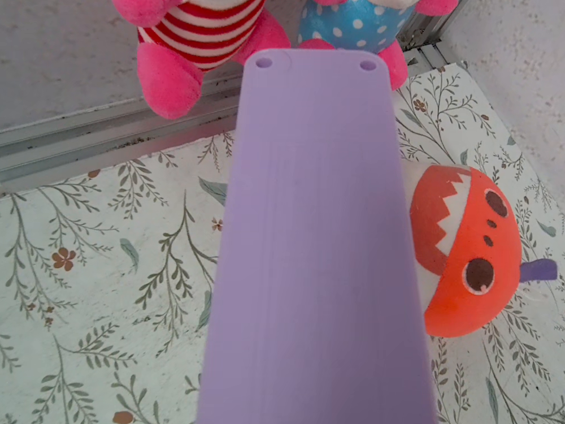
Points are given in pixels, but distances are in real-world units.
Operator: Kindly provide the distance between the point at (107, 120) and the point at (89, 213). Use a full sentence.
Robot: A straight line from the point at (107, 120) to the point at (89, 213) would be 76 millimeters long.
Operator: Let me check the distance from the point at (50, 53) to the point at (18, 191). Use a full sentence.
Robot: As the crow flies, the point at (50, 53) to the point at (18, 191) is 96 millimeters.
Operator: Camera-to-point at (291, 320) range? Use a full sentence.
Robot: The point at (291, 320) lies at roughly 87 millimeters from the camera.
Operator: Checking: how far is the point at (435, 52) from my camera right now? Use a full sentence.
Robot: The camera sees the point at (435, 52) at a depth of 452 millimeters.
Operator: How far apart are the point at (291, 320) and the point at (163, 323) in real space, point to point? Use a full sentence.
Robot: The straight-line distance between the point at (291, 320) and the point at (163, 323) is 190 millimeters.
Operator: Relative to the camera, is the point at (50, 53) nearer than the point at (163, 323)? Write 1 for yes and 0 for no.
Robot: 0
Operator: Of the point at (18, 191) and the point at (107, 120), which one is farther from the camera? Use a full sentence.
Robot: Comparing the point at (18, 191) and the point at (107, 120), the more distant object is the point at (107, 120).
